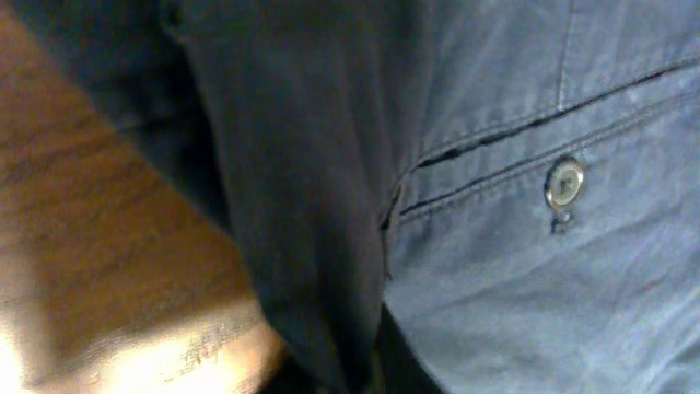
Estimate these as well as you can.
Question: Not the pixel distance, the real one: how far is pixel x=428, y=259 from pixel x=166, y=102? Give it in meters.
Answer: ~0.081 m

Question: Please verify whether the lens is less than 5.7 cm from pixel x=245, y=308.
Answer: no

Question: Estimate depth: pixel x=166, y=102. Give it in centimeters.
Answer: ~7.3 cm

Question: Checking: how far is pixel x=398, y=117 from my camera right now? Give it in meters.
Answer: ~0.095 m

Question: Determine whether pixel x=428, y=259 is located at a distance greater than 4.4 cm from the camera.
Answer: yes

